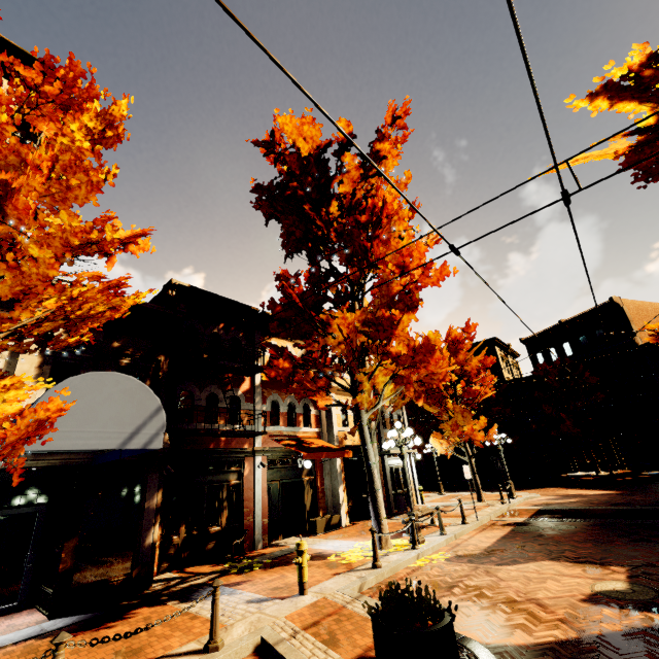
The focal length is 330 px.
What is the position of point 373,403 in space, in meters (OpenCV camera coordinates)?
(1.49, 2.50, 11.21)

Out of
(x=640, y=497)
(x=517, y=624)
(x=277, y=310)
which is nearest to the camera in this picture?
(x=517, y=624)

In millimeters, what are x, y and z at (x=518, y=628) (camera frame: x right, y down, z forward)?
(2908, 4603, 5070)

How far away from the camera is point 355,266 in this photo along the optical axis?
10.9 metres

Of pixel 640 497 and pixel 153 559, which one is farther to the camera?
pixel 640 497

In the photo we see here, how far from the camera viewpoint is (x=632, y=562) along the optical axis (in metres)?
7.35

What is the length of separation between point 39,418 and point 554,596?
8875 mm

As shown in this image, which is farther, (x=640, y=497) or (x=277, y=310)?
(x=640, y=497)

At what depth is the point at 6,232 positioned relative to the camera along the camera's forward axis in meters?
4.58

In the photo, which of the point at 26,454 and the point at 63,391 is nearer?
the point at 63,391

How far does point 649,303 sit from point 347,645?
40.5 metres

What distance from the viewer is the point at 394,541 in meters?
10.8

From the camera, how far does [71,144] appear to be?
4977 mm

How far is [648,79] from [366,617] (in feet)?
36.9

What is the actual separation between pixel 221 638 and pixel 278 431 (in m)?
9.15

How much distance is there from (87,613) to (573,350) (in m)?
40.1

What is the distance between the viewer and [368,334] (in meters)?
10.2

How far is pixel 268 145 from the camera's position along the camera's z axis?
14.0 metres

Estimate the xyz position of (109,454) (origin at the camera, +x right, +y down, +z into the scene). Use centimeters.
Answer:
(-502, 286, 753)

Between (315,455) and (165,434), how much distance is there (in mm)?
5679

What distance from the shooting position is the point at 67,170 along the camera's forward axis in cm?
510

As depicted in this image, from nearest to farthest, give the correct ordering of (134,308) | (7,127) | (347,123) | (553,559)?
(7,127) < (553,559) < (134,308) < (347,123)

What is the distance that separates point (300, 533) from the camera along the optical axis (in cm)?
1408
